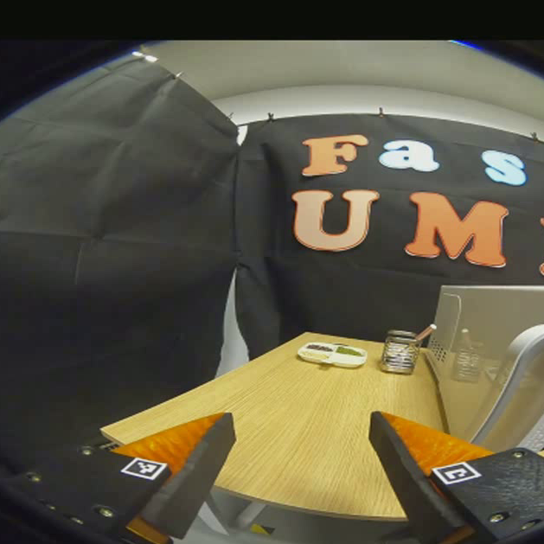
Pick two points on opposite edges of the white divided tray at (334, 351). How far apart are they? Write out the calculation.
Real size: about 17.2 cm
Opposite edges: (298, 349), (366, 359)
Size in the image = sqrt((366 - 298)^2 + (359 - 349)^2) = 69 px
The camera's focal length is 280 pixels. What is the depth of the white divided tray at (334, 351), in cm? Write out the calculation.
Distance = focal length * real size / size in the image = 280 * 17.2 / 69 = 69.8 cm
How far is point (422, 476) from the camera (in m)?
0.08
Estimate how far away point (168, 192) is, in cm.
79.0
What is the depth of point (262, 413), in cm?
37.6
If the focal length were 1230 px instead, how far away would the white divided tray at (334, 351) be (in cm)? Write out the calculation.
Distance = focal length * real size / size in the image = 1230 * 17.2 / 69 = 306.6 cm
